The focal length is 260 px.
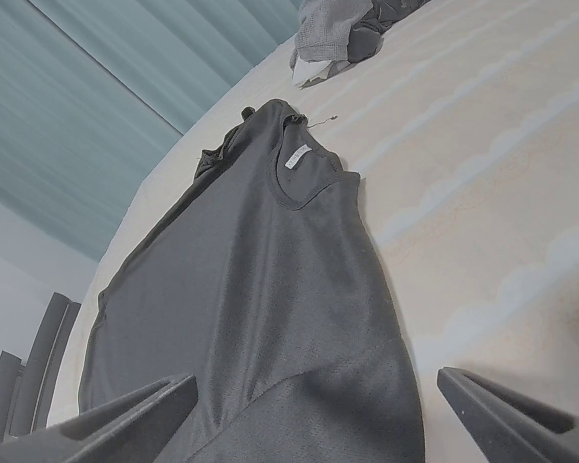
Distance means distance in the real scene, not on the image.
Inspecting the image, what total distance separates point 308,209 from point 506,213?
0.15 metres

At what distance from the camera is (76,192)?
1.79 meters

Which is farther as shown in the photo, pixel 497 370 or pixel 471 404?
pixel 497 370

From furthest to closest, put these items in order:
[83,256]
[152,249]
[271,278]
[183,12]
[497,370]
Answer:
[83,256], [183,12], [152,249], [271,278], [497,370]

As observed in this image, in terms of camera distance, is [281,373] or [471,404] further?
[281,373]

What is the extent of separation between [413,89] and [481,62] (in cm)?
7.1

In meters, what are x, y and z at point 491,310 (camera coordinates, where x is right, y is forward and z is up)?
(0.090, 0.095, -0.035)

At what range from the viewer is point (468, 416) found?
0.06 m

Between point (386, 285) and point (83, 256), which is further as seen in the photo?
point (83, 256)

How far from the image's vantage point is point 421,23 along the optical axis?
307 mm

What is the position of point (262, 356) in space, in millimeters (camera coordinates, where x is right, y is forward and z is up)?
(-18, 163, -82)

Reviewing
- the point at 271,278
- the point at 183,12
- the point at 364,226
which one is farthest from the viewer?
the point at 183,12

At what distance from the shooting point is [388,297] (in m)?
0.13

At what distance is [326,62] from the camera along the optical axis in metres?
0.35

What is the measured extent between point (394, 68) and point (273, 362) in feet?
1.08

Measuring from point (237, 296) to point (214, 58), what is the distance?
1.58 metres

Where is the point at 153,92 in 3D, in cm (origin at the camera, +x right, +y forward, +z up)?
(-82.7, 141.4, 84.2)

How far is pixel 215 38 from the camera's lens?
1.27 meters

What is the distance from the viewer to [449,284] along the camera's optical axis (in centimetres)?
11.6

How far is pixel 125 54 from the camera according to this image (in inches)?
48.62

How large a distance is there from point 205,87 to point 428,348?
171.3cm

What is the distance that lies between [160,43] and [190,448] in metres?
1.76

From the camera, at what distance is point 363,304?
13.8 cm
